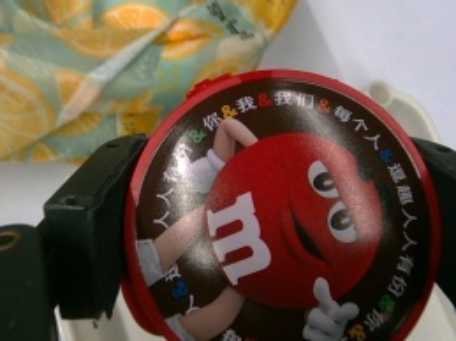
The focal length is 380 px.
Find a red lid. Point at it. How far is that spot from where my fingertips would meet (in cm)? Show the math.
Where the fingertips would meet: pixel (263, 152), depth ≈ 11.2 cm
Red lid: pixel (282, 213), depth ≈ 7.4 cm
Ahead = object depth − fingertip depth = 7.4 − 11.2 = -3.8 cm
Right of the fingertips ≈ 0.1 cm
Down from the fingertips ≈ 1.0 cm
Total distance = √(ahead² + right² + down²) = √((-3.8)² + 0.1² + 1.0²) = 3.9 cm
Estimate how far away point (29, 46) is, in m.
0.148
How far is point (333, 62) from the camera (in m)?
0.262
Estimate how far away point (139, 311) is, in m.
0.074
